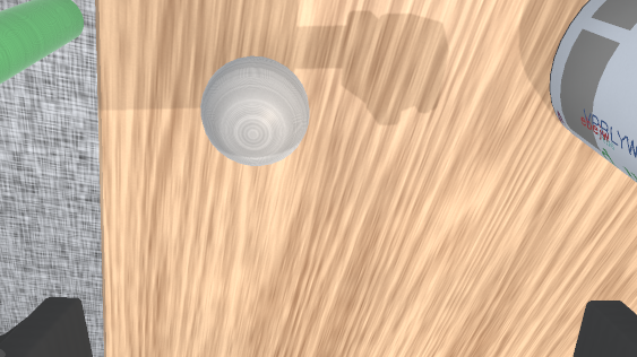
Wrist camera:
Along the approach axis only, how far from the fingertips to the ball? Tell me briefly.
The ball: 67 millimeters.

Tell me whether the jaws would still fall short of the surface at (568, 307) once pushed 78 millimeters along their axis. Write 1 for yes and 0 for no.
1

To get my fingers lined up with the ball, which way and how far do I move sideways? Answer in a sentence.
That's 24 millimeters left.

Which vertical way does the arm shift, in its camera's picture, to aim straight at the ball? Answer in a sentence.
Go up.

In this wrist-cam shot, is the surface at (568, 307) on the left or the right side of the fingers? Tell me briefly.
Right!

